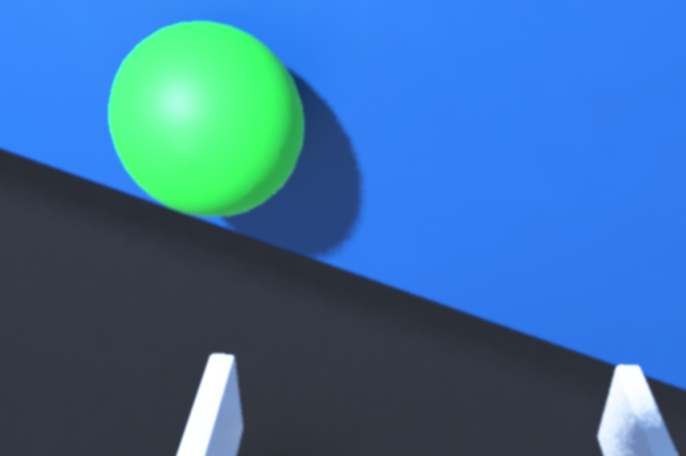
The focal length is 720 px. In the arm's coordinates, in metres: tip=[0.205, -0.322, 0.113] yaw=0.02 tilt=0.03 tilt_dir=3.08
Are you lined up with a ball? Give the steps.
Ball: pixel (206, 118)
Going straight down, the gripper lands at: (423, 111)
Error right in the image ≈ -0.075 m
Error up in the image ≈ 0.017 m
Image right, in the arm's axes = (cos(yaw), sin(yaw)) = (cos(0.02), sin(0.02)) = (1.000, 0.020)
Image up, in the arm's axes = (-sin(yaw), cos(yaw)) = (-0.020, 1.000)
Move = error right × image right + error up × image up = -0.075 × (1.000, 0.020) + 0.017 × (-0.020, 1.000) = (-0.075, 0.016) m
Goal = tip + move = (0.205, -0.322) + (-0.075, 0.016) = (0.130, -0.306) m
Distance to move = √((-0.075)² + 0.016²) = 0.077 m
Lined up (within 0.02 m)? 0.077 ≥ 0.02, so no
